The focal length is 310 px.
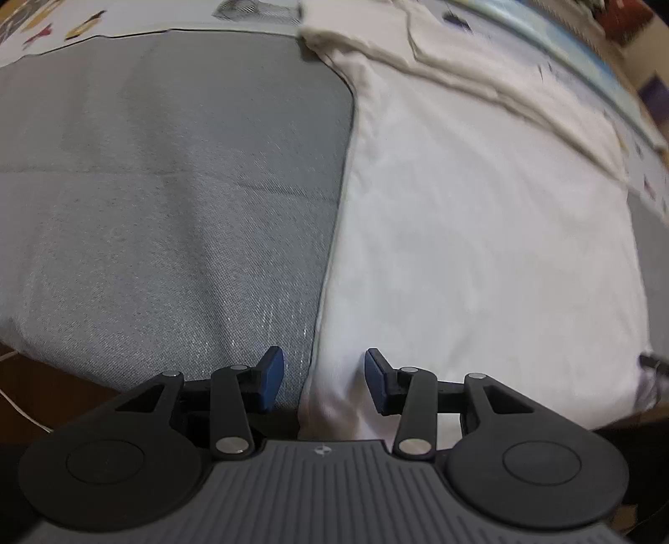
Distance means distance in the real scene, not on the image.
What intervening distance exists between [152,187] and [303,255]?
11.6 centimetres

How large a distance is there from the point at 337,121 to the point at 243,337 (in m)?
0.177

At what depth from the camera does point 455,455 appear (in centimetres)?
5.5

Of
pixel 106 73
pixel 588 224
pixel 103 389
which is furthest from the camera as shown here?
pixel 588 224

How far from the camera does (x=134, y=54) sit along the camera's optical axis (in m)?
0.213

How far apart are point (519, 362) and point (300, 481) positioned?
0.687ft

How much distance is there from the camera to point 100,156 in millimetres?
181

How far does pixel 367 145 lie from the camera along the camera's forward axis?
0.721ft

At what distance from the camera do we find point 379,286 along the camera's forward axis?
0.623 feet

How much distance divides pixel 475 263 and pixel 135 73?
0.346 metres

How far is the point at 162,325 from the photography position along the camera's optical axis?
160mm

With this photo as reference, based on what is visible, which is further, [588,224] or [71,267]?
[588,224]

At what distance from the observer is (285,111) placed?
8.64 inches

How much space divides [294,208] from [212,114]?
10.8cm

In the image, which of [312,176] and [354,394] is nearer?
[354,394]

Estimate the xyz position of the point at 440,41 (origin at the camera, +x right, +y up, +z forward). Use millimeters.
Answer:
(139, 292, 279)

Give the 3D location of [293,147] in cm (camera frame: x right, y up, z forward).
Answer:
(-2.4, 9.6, 21.0)

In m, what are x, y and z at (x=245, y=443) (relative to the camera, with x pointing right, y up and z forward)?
(-0.018, -0.036, 0.061)

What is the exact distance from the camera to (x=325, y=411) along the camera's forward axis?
0.165 m

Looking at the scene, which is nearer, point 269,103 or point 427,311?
point 427,311

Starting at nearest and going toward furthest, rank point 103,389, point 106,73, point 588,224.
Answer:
1. point 103,389
2. point 106,73
3. point 588,224

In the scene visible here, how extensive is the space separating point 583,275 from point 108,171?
43.3 cm

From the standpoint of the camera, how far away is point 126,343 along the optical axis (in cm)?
15.3
